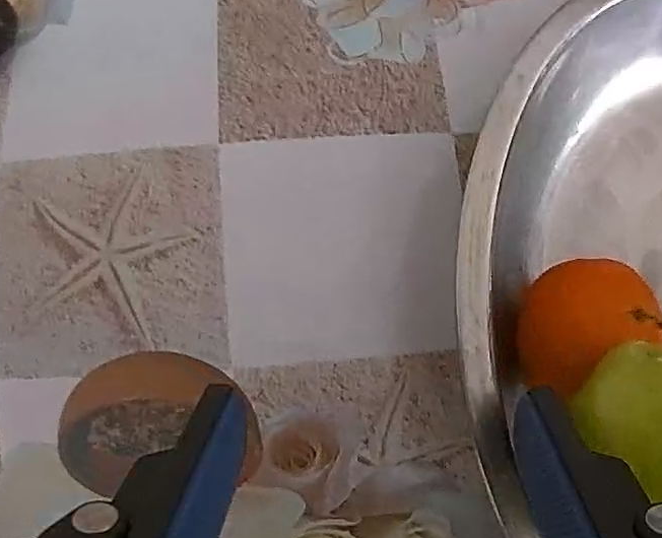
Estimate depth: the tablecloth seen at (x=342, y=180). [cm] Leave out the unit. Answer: 17.1
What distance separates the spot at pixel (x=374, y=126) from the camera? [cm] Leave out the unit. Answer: 17.5
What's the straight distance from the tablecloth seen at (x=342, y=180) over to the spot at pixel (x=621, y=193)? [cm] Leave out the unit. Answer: 8.6
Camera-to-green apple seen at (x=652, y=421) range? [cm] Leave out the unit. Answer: 10.7
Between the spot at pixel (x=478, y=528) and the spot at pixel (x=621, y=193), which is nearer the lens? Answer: spot at pixel (x=478, y=528)
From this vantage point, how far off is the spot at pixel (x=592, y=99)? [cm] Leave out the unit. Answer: 17.4
